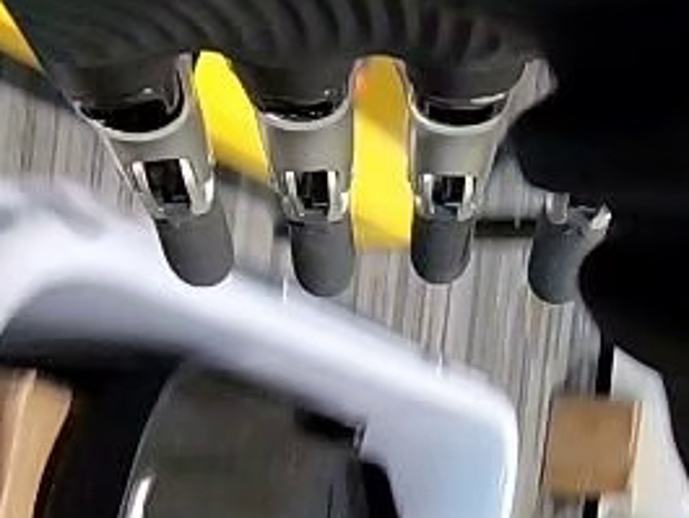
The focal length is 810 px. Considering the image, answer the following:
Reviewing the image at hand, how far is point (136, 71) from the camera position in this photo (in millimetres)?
115

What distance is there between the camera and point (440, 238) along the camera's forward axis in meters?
0.181

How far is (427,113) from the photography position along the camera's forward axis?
0.494 ft

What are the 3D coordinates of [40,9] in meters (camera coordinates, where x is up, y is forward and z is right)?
(0.025, 0.093, -0.031)

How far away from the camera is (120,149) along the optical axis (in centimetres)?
14.0

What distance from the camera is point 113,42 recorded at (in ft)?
0.320

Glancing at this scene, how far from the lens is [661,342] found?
0.207 feet

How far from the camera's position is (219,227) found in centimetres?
16.9

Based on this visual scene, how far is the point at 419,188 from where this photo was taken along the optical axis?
171mm

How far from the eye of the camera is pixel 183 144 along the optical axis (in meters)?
0.142

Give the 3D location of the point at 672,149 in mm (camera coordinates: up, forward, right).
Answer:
(7, 58, 22)
